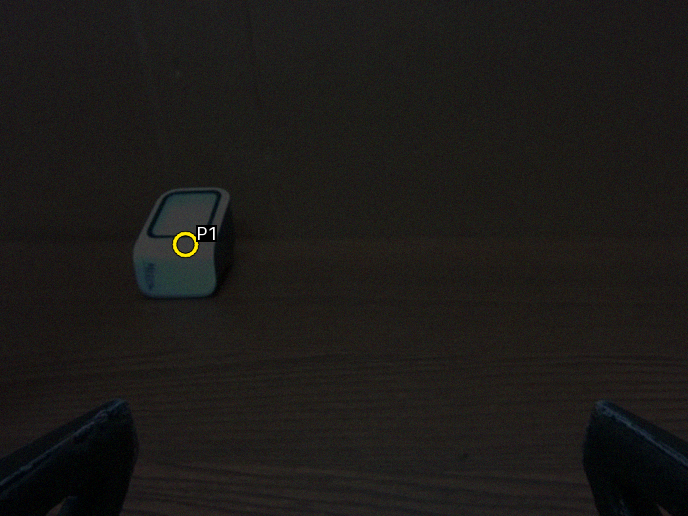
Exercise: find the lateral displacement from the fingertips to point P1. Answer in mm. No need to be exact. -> 187 to the left
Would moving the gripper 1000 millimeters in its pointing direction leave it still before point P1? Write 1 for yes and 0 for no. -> 0
